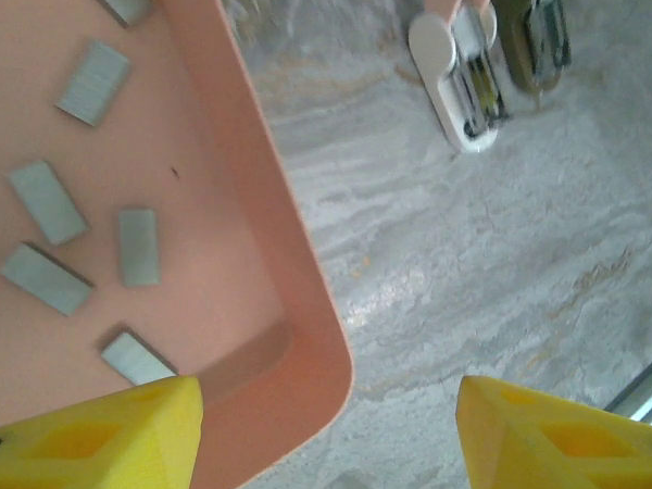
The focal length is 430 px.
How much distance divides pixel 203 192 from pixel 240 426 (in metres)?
0.087

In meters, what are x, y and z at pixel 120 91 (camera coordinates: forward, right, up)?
(0.145, -0.071, 0.053)

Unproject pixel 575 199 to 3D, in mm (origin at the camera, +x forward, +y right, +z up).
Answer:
(242, 142, 26)

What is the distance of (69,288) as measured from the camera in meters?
0.142

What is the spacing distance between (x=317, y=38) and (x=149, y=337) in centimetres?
13.5

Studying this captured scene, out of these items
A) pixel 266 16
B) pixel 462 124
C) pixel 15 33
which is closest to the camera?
pixel 15 33

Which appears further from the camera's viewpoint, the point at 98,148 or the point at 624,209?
the point at 624,209

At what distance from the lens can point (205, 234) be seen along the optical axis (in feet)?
0.531

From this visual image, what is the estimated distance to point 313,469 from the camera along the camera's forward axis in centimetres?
19.2

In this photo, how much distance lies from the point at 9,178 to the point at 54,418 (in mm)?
99

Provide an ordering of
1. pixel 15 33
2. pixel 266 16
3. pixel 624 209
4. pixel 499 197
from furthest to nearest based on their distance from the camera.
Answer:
pixel 624 209 > pixel 499 197 > pixel 266 16 > pixel 15 33

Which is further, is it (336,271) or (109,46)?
(336,271)

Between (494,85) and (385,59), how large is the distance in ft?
0.163

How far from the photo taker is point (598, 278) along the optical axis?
0.255m

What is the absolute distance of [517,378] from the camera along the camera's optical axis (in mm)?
237

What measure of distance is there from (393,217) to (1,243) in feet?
0.490

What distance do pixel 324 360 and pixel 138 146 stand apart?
102 millimetres

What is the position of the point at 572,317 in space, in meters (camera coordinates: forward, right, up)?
(0.249, 0.144, -0.043)

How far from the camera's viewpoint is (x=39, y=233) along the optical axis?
0.459 feet

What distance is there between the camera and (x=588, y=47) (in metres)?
0.235

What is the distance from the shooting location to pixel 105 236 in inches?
5.83

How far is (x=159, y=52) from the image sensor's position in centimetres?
14.9

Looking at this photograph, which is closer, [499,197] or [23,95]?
[23,95]
